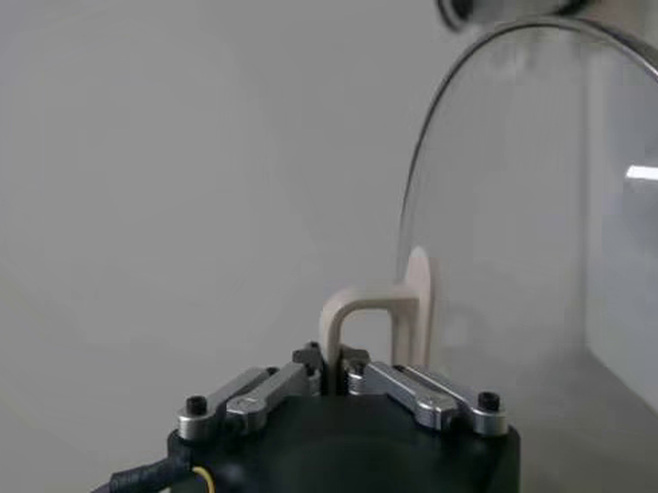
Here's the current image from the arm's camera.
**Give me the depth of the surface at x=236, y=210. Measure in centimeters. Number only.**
65.5

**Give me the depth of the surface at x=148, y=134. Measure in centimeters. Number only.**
64.4

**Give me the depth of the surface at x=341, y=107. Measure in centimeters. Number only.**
61.6

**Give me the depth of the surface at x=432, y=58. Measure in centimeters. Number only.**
59.6

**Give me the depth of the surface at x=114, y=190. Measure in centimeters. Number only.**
66.4

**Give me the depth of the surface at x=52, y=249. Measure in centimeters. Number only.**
68.8

